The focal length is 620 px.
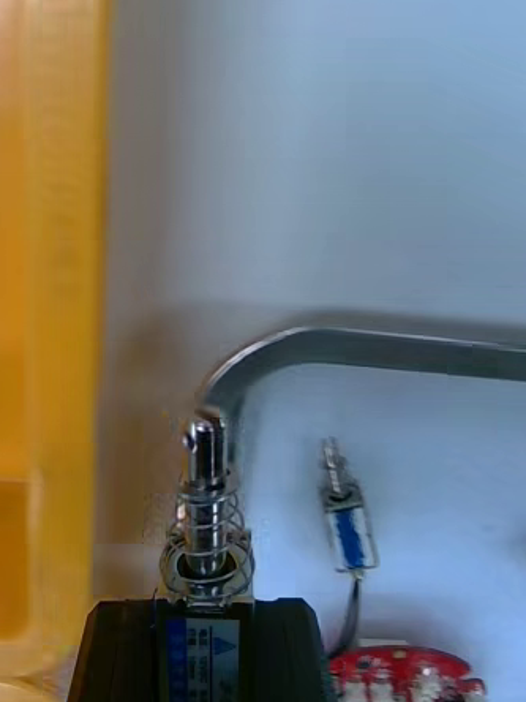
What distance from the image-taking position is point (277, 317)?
0.211 meters

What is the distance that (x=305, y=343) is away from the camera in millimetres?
184

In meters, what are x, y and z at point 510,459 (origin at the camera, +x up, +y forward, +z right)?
(-0.040, 0.244, 0.093)

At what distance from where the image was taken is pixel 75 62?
111mm

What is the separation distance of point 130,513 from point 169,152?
135 millimetres

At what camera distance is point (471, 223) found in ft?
0.677

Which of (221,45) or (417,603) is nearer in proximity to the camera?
(221,45)

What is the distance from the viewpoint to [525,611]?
0.276 m

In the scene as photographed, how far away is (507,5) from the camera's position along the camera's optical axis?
0.180m

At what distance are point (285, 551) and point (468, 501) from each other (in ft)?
0.240

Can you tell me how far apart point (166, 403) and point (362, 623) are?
0.132 metres

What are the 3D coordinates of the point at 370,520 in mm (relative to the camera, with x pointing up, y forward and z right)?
(-66, 248, 41)

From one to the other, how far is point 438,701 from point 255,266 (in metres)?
0.207

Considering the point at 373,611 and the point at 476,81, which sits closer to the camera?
the point at 476,81

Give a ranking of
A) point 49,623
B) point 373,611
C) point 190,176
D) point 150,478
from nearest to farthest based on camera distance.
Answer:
point 49,623, point 190,176, point 150,478, point 373,611

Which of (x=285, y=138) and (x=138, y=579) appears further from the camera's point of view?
(x=138, y=579)

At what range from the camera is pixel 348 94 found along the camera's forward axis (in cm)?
18.5

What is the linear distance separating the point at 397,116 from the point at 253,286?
0.224 feet

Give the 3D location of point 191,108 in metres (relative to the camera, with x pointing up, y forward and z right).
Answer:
(0.072, 0.180, -0.021)

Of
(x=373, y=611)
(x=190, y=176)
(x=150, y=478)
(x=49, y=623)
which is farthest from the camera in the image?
(x=373, y=611)

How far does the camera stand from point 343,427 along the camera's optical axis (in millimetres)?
229

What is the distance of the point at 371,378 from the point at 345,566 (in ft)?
0.233

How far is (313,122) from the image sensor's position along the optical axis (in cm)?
18.7
